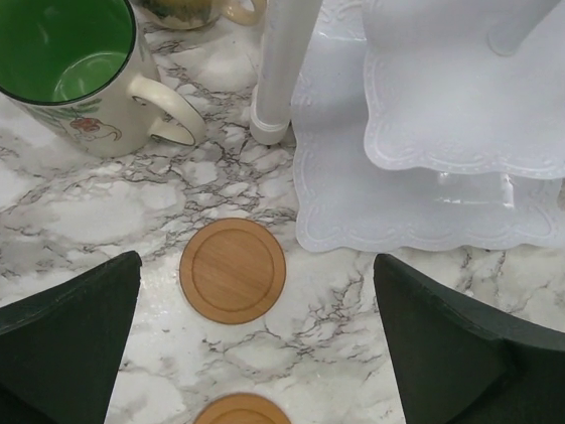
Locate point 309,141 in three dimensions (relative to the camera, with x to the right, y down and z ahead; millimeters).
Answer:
(24, -63, 357)

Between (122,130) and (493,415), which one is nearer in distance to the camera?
(493,415)

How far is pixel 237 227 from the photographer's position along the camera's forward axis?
343 mm

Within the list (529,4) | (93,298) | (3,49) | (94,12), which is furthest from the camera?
(94,12)

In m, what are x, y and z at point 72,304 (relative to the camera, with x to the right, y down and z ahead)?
(-0.053, 0.023, 0.097)

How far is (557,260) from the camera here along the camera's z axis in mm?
371

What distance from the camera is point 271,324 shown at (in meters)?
0.337

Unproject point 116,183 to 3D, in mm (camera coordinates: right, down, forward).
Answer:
(-146, -25, 344)

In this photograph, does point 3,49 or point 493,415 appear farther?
point 3,49

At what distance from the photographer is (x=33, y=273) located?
0.325 metres

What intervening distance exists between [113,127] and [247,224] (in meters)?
0.132

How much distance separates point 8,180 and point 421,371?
36.6 cm

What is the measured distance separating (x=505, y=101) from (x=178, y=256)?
26.7 centimetres

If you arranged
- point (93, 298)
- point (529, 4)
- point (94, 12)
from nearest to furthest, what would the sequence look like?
1. point (93, 298)
2. point (529, 4)
3. point (94, 12)

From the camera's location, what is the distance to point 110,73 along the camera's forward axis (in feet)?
1.129

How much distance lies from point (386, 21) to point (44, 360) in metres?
0.241

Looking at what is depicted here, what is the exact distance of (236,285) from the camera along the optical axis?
334 mm

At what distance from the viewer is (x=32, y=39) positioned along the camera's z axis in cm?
29.0

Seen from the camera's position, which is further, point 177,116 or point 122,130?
point 122,130

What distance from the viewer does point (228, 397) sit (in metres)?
0.319

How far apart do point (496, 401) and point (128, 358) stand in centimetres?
31.3

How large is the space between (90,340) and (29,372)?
27mm

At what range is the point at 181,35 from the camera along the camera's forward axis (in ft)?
1.221
